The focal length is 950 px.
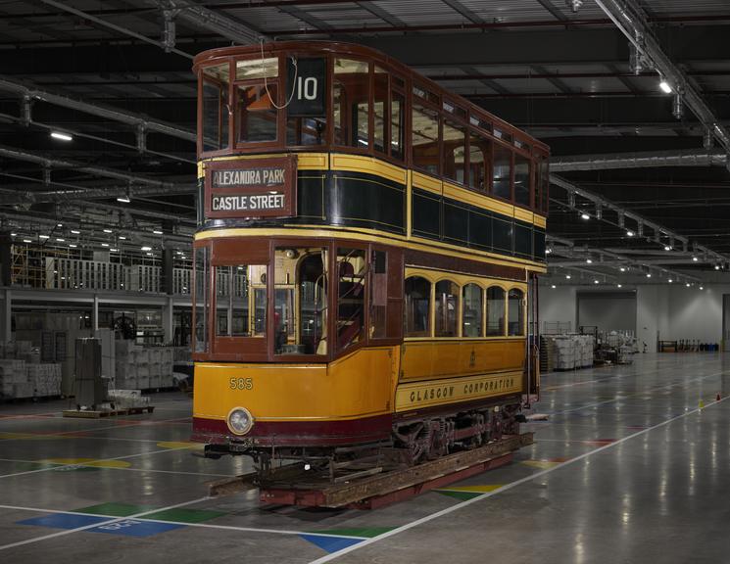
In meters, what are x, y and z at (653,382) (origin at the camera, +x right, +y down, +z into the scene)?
(12.61, 4.40, 41.53)

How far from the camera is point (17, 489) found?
547 inches

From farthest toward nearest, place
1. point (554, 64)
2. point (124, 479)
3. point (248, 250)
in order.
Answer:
point (554, 64) → point (124, 479) → point (248, 250)

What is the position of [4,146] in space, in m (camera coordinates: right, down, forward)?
(-10.72, -4.03, 28.20)

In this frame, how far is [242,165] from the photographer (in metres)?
11.3

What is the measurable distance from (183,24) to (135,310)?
31692mm

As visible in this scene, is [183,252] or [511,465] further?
[183,252]

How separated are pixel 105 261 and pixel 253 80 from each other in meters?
40.9

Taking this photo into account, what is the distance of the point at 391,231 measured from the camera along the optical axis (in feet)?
39.5

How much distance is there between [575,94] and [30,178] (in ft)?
62.4

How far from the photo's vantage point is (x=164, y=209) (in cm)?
4112

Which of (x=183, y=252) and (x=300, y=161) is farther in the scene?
(x=183, y=252)

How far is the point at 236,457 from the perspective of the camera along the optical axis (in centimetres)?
1720

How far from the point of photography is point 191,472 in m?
15.5

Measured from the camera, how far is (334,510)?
39.4 ft

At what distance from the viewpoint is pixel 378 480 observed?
11766 millimetres

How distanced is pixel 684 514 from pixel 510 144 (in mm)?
6896

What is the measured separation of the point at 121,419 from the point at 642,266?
5167 centimetres

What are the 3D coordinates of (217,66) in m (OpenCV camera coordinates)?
(-1.82, -2.65, 11.64)

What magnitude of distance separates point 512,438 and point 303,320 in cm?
661

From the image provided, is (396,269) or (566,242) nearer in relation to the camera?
(396,269)

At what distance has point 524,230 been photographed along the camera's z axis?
16875mm

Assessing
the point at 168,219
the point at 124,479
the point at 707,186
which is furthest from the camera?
the point at 168,219
